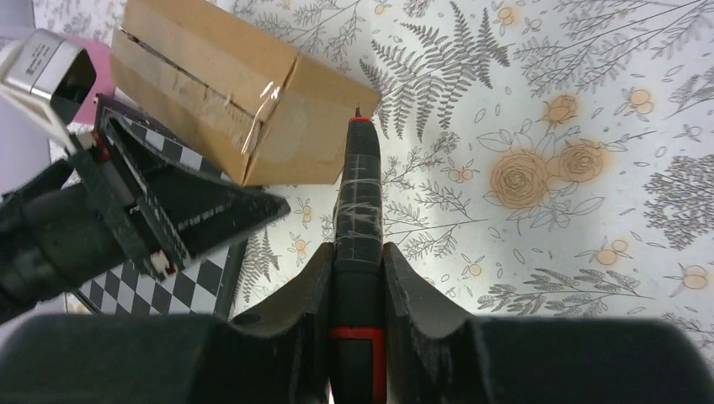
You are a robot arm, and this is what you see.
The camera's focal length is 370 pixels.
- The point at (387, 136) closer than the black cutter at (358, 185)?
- No
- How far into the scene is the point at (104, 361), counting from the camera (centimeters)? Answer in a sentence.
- The point at (104, 361) appears at a camera distance of 3.1 cm.
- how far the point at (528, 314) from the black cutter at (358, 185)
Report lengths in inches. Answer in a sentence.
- The Euclidean distance from the point at (528, 314) to the black cutter at (358, 185) measures 7.9 in.
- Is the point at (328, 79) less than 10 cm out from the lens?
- No
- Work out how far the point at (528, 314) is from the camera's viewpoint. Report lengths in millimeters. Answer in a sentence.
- Looking through the camera, the point at (528, 314) is about 272 mm away.
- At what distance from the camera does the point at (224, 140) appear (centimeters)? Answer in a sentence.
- From where the picture was taken, the point at (224, 140) is about 24.1 cm away.
